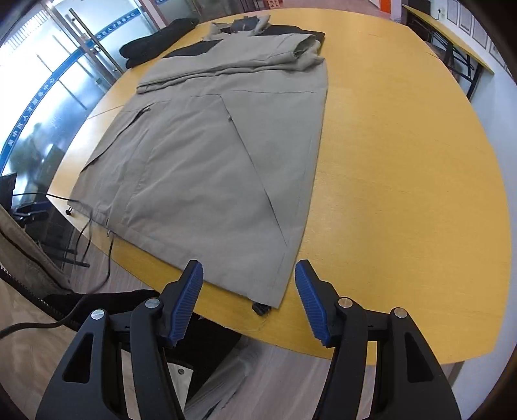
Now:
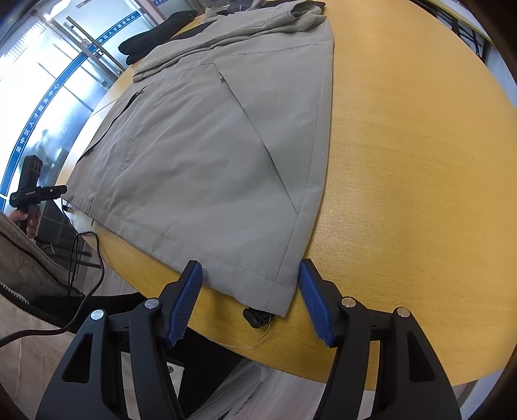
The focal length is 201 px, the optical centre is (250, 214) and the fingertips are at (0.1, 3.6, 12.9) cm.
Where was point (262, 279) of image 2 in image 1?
[262, 286]
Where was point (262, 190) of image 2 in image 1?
[262, 226]
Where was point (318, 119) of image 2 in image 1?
[306, 174]
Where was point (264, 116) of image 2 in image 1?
[266, 166]
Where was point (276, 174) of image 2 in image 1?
[273, 215]
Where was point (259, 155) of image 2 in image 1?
[261, 201]
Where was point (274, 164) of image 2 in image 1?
[272, 207]
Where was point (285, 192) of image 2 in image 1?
[279, 229]
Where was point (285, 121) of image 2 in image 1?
[281, 171]
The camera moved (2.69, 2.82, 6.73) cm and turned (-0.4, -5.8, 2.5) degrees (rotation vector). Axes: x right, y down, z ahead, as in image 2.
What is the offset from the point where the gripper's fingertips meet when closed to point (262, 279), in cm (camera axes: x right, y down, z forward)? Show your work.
Match in image 1: (262, 286)
Lens distortion: small
With the camera's turn undone = (262, 286) rotated by (0.4, 5.8, -2.5) degrees = (286, 284)
Shift in x = 286 - 262 = 24 px
Pixels from centre = 286 - 250 = 36 px
Depth = (focal length * move right - pixels from centre * move ahead) / shift = (201 * 2.69 - 36 * 6.73) / 24 = (540.69 - 242.28) / 24 = 298.41 / 24 = 12.4 cm
Right of the camera ≈ 0.8 cm
Down from the camera ≈ 4.2 cm
Offset = (right, down, depth) - fingertips = (0.8, 4.2, 12.4) - (0.1, 3.6, 12.9) = (0.7, 0.6, -0.5) cm
If I closed now, would that point be between the fingertips? yes
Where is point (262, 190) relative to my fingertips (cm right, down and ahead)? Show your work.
Match in image 1: (262, 226)
Lens distortion: small
With the camera's turn undone = (262, 226) rotated by (0.4, 5.8, -2.5) degrees = (283, 224)
Shift in y = 224 - 190 = 34 px
Pixels from centre = 224 - 214 = 10 px
Depth = (focal length * move down - pixels from centre * move ahead) / shift = (201 * 2.82 - 10 * 6.73) / 34 = (566.82 - 67.3) / 34 = 499.52 / 34 = 14.7 cm
Right of the camera = (x - centre x) * depth / focal length = (262 - 250) * 14.7 / 201 = 0.9 cm
Down from the camera = (y - centre y) * depth / focal length = (190 - 214) * 14.7 / 201 = -1.8 cm
Offset = (right, down, depth) - fingertips = (0.9, -1.8, 14.7) - (0.1, 3.6, 12.9) = (0.8, -5.4, 1.8) cm
If I closed now, would that point be between the fingertips? no
